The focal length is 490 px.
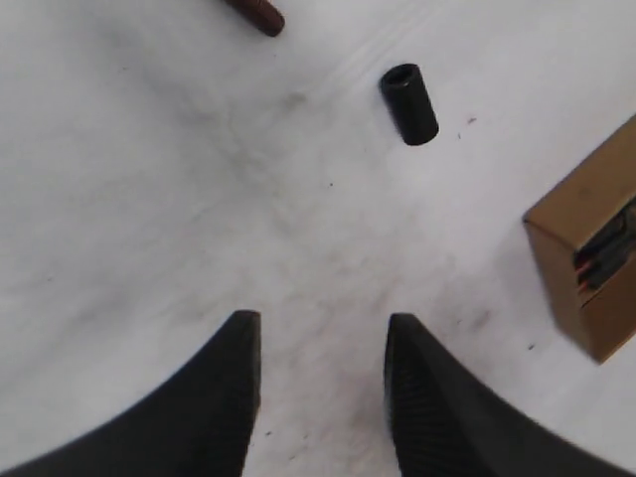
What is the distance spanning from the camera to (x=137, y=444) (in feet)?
0.211

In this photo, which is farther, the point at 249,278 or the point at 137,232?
the point at 249,278

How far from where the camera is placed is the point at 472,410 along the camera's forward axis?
76 millimetres

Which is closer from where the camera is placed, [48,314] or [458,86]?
[48,314]

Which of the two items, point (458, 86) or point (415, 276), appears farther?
point (415, 276)

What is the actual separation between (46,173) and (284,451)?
221 mm

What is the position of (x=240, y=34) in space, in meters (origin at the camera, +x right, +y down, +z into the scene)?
(-0.029, -0.069, 0.186)

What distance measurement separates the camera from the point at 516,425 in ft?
0.237

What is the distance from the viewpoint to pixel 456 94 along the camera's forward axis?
0.247 metres

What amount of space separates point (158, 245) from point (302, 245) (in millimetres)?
69

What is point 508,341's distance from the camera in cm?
37.5

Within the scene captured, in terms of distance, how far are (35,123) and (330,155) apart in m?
0.118

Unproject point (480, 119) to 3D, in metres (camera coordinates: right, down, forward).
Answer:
(0.086, -0.052, 0.262)

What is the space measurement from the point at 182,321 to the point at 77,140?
3.76 inches

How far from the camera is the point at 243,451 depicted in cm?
10.4

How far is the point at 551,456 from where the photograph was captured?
2.50 inches

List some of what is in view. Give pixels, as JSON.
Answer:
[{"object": "cardboard box", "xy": [591, 238]}]

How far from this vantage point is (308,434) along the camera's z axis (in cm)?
31.1
